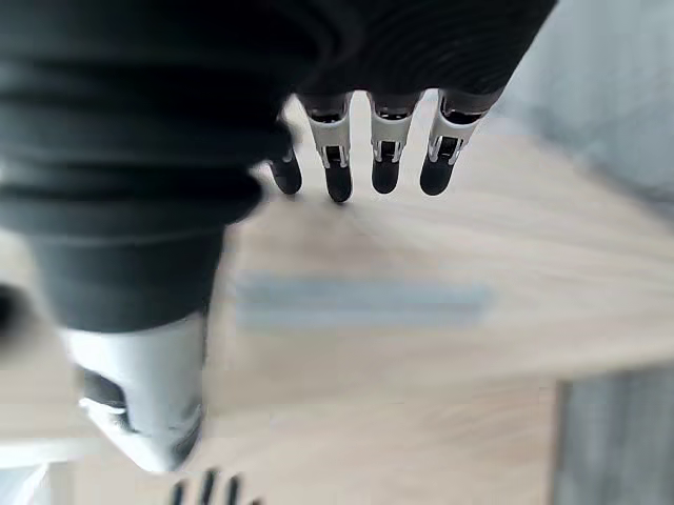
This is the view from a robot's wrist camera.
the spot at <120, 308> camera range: 5.2 cm
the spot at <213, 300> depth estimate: 6.8 cm
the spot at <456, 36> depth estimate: 6.3 cm
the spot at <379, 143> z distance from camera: 14.0 cm
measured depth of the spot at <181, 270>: 5.5 cm
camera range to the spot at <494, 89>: 8.9 cm
